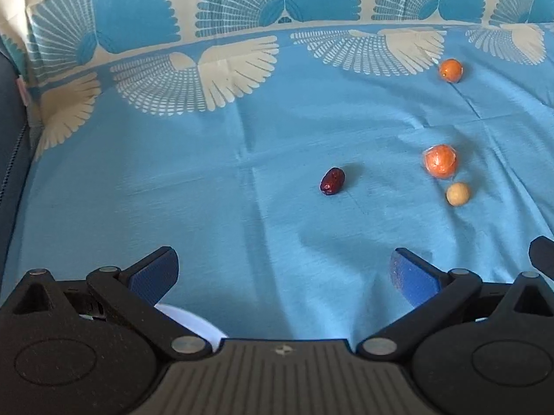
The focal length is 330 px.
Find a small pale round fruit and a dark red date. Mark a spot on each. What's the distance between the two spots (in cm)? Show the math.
Small pale round fruit: pixel (458, 193), depth: about 31.0 cm
Dark red date: pixel (332, 180), depth: about 33.2 cm
Difference across the image: about 13.5 cm
Depth difference = 33.2 - 31.0 = 2.2 cm
Distance = sqrt(difference across the image^2 + depth difference^2) = sqrt(13.5^2 + 2.2^2) = 13.7 cm
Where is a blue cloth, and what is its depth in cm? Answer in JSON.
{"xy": [208, 186], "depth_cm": 35.2}
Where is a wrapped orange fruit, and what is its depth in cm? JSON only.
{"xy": [440, 160], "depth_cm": 32.6}
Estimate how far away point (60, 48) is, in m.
0.400
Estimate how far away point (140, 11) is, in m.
0.418
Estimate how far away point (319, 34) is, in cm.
50.0
